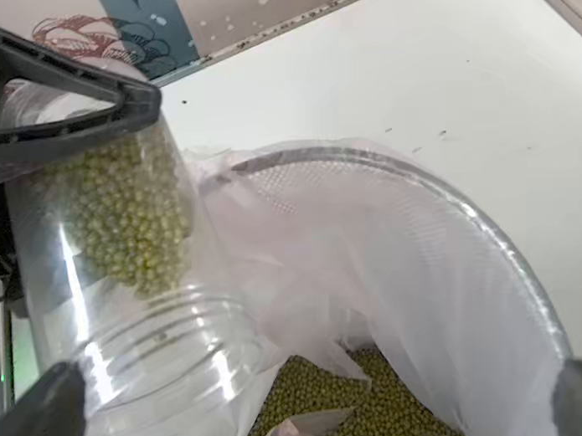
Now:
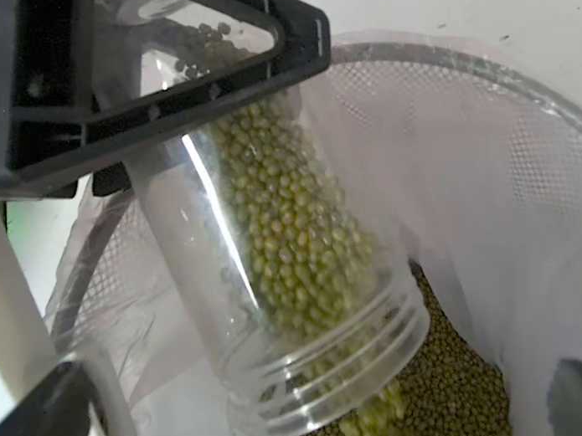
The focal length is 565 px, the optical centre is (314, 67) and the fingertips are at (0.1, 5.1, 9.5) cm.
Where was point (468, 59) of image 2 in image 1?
[355, 153]
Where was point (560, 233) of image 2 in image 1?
[450, 281]
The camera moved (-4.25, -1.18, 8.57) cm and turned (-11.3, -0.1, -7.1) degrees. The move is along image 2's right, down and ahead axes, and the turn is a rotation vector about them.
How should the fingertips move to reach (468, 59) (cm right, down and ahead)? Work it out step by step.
Same point in image 1: (355, 153)
Lens distortion: small
With the camera's turn undone = (355, 153) rotated by (11.3, 0.1, 7.1) degrees = (352, 46)
Shift in x = 352 − 468 = -116 px
Pixels from centre = 352 − 314 = 38 px
Depth = (focal length × move right − pixels from centre × move ahead) ÷ shift = (565 × (-4.25) − 38 × 8.57) ÷ (-116) = (-2401.25 − 325.66) ÷ (-116) = -2726.91 ÷ (-116) = 23.5 cm
Right of the camera = (x − centre x) × depth ÷ focal length = (468 − 314) × 23.5 ÷ 565 = 6.4 cm
Down from the camera = (y − centre y) × depth ÷ focal length = (59 − 67) × 23.5 ÷ 565 = -0.3 cm
Offset = (right, down, depth) − fingertips = (6.4, -0.3, 23.5) − (0.1, 5.1, 9.5) = (6.3, -5.4, 14.0) cm
Is that point where the fingertips would close? no
